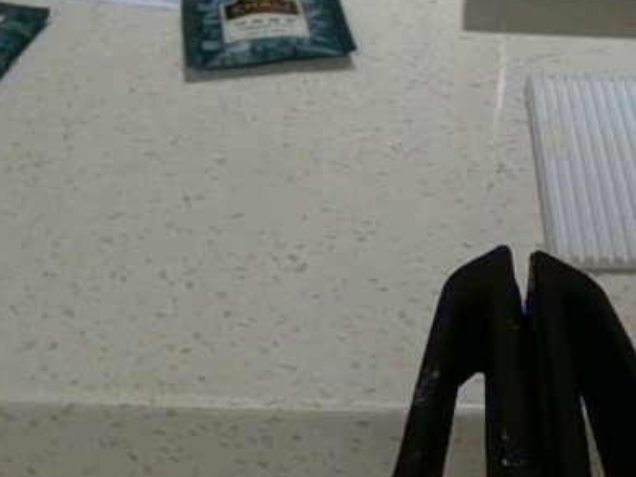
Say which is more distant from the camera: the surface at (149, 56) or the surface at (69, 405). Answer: The surface at (149, 56)
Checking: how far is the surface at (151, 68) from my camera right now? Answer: 48.8 centimetres
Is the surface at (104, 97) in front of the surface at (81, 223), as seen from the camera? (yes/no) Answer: No
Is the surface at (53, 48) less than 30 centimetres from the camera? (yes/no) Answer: No
